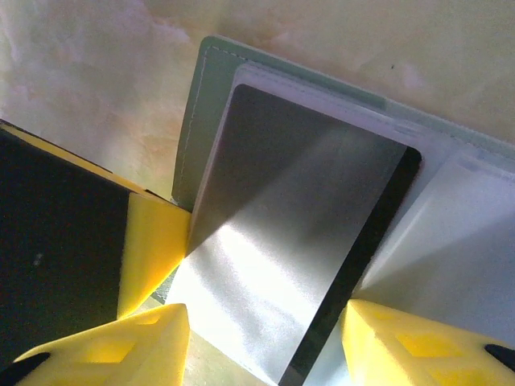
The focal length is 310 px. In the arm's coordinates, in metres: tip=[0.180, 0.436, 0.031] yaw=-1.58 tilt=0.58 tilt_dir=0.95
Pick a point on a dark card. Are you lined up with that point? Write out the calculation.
Dark card: at (298, 233)
Spot straight below the gripper: (277, 305)
Error right in the picture ~ 0.009 m
Error up in the picture ~ 0.024 m
Picture right, in the arm's axes = (cos(yaw), sin(yaw)) = (cos(-1.58), sin(-1.58)) = (-0.009, -1.000)
Picture up, in the arm's axes = (-sin(yaw), cos(yaw)) = (1.000, -0.009)
Move = error right * picture right + error up * picture up = 0.009 * (-0.009, -1.000) + 0.024 * (1.000, -0.009) = (0.024, -0.009) m
New position = tip + move = (0.180, 0.436) + (0.024, -0.009) = (0.204, 0.427) m
Distance to move = sqrt(0.024**2 + (-0.009)**2) = 0.026 m
Lined up (within 0.02 m)? 0.026 >= 0.02, so no
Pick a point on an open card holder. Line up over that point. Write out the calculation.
Open card holder: at (197, 137)
Spot straight below the gripper: (277, 305)
Error right in the picture ~ -0.034 m
Error up in the picture ~ 0.055 m
Picture right, in the arm's axes = (cos(yaw), sin(yaw)) = (cos(-1.58), sin(-1.58)) = (-0.009, -1.000)
Picture up, in the arm's axes = (-sin(yaw), cos(yaw)) = (1.000, -0.009)
Move = error right * picture right + error up * picture up = -0.034 * (-0.009, -1.000) + 0.055 * (1.000, -0.009) = (0.055, 0.034) m
New position = tip + move = (0.180, 0.436) + (0.055, 0.034) = (0.235, 0.470) m
Distance to move = sqrt(0.055**2 + 0.034**2) = 0.065 m
Lined up to begin with (within 0.02 m)? 0.065 >= 0.02, so no
